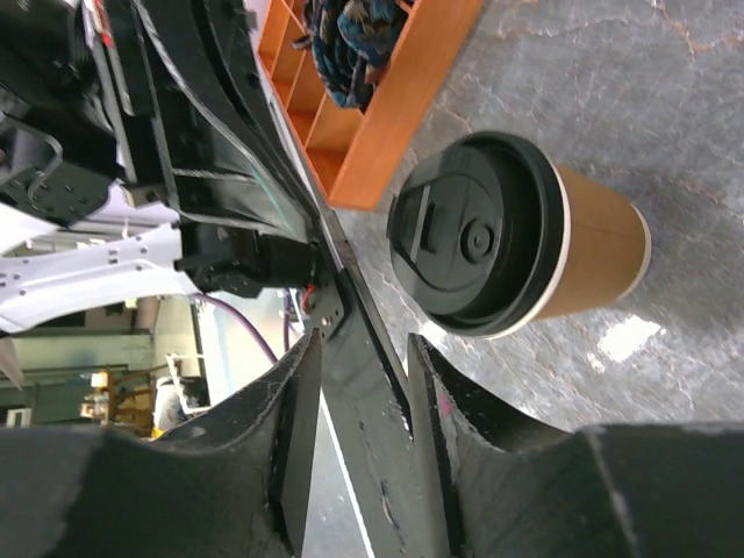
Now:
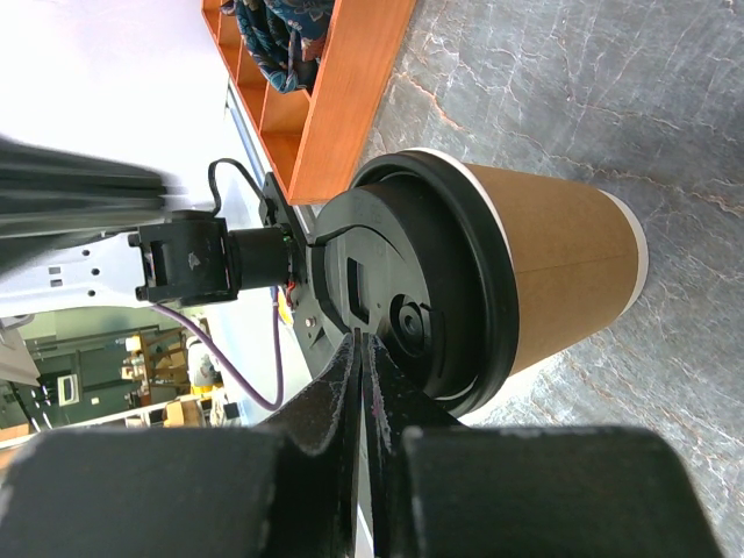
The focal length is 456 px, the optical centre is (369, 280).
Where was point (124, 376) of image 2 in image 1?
[84, 413]
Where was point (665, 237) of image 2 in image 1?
[648, 213]
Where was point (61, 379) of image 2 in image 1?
[12, 412]
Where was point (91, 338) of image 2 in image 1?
[54, 371]
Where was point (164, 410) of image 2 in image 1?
hidden
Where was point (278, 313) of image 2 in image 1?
[290, 319]
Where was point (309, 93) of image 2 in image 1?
[363, 112]
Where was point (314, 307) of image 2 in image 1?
[332, 306]
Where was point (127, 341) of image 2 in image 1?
[93, 376]
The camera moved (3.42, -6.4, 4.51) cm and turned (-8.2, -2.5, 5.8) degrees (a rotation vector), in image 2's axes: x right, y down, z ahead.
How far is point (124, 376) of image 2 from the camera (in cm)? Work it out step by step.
Same point in image 1: (84, 413)
Lens distortion: small
With the camera's turn undone = (84, 413) rotated by (8.2, 2.5, -5.8) degrees = (131, 367)
Disparity in y = 367 - 376 = -9 px, too small to triangulate
Estimated depth ≈ 498.6 cm
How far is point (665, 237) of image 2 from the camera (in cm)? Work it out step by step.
Same point in image 1: (648, 213)
Lens distortion: small
With the camera's turn undone = (648, 213) rotated by (8.2, 2.5, -5.8) degrees = (675, 110)
Disparity in y = 110 - 237 = -127 px
Pixels from centre = 110 - 280 = -170 px
Depth = (focal length * move down - pixels from centre * move ahead) / disparity = (456 * (-6.4) - (-170) * 4.51) / (-127) = (-2918.4 - (-766.7)) / (-127) = -2151.7 / (-127) = 16.9 cm
